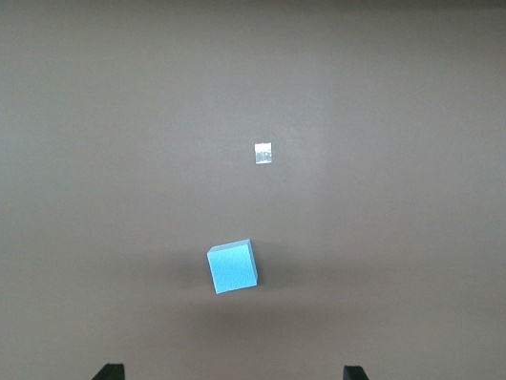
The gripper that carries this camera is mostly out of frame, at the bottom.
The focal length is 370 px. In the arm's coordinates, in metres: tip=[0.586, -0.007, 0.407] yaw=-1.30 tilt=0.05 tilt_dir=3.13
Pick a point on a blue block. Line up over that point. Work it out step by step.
Blue block: pixel (231, 260)
Going straight down, the gripper lands at: (256, 236)
Error right in the picture ≈ -0.034 m
Error up in the picture ≈ -0.025 m
Picture right, in the arm's axes = (cos(yaw), sin(yaw)) = (cos(-1.30), sin(-1.30)) = (0.267, -0.964)
Picture up, in the arm's axes = (-sin(yaw), cos(yaw)) = (0.964, 0.267)
Move = error right × picture right + error up × picture up = -0.034 × (0.267, -0.964) + (-0.025) × (0.964, 0.267) = (-0.033, 0.026) m
New position = tip + move = (0.586, -0.007) + (-0.033, 0.026) = (0.553, 0.019) m
Distance to move = √((-0.033)² + 0.026²) = 0.042 m
Lined up to begin with (within 0.02 m)? 0.042 ≥ 0.02, so no
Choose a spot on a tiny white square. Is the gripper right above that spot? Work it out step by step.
Tiny white square: pixel (263, 150)
Going straight down, the gripper lands at: (256, 236)
Error right in the picture ≈ 0.013 m
Error up in the picture ≈ 0.131 m
Picture right, in the arm's axes = (cos(yaw), sin(yaw)) = (cos(-1.30), sin(-1.30)) = (0.267, -0.964)
Picture up, in the arm's axes = (-sin(yaw), cos(yaw)) = (0.964, 0.267)
Move = error right × picture right + error up × picture up = 0.013 × (0.267, -0.964) + 0.131 × (0.964, 0.267) = (0.130, 0.022) m
New position = tip + move = (0.586, -0.007) + (0.130, 0.022) = (0.716, 0.015) m
Distance to move = √(0.130² + 0.022²) = 0.132 m
Lined up (within 0.02 m)? 0.132 ≥ 0.02, so no
